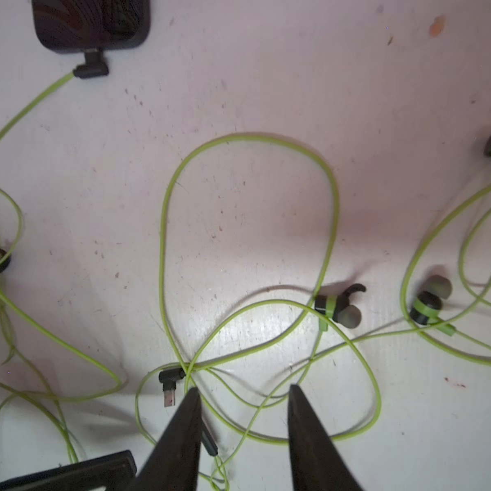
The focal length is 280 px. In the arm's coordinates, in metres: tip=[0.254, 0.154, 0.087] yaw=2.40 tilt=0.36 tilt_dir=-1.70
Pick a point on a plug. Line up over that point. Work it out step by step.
Plug: at (171, 375)
Spot straight below the gripper: (274, 311)
Gap right in the picture ≈ -0.069 m
Gap up in the picture ≈ -0.048 m
Picture right, in the arm's axes = (cos(yaw), sin(yaw)) = (cos(2.40), sin(2.40)) = (-0.737, 0.675)
Picture up, in the arm's axes = (-sin(yaw), cos(yaw)) = (-0.675, -0.737)
Move = gap right × picture right + gap up × picture up = -0.069 × (-0.737, 0.675) + (-0.048) × (-0.675, -0.737) = (0.083, -0.011) m
Target = tip + move = (0.254, 0.154) + (0.083, -0.011) = (0.337, 0.143) m
Length of the move = √(0.083² + (-0.011)²) = 0.084 m
Lined up before the move (within 0.02 m)? 0.084 ≥ 0.02, so no
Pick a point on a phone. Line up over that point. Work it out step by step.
Phone: at (75, 24)
Spot straight below the gripper: (274, 311)
Gap right in the picture ≈ -0.118 m
Gap up in the picture ≈ 0.155 m
Picture right, in the arm's axes = (cos(yaw), sin(yaw)) = (cos(2.40), sin(2.40)) = (-0.737, 0.675)
Picture up, in the arm's axes = (-sin(yaw), cos(yaw)) = (-0.675, -0.737)
Move = gap right × picture right + gap up × picture up = -0.118 × (-0.737, 0.675) + 0.155 × (-0.675, -0.737) = (-0.018, -0.194) m
Target = tip + move = (0.254, 0.154) + (-0.018, -0.194) = (0.236, -0.040) m
Length of the move = √((-0.018)² + (-0.194)²) = 0.195 m
Lined up before the move (within 0.02 m)? 0.195 ≥ 0.02, so no
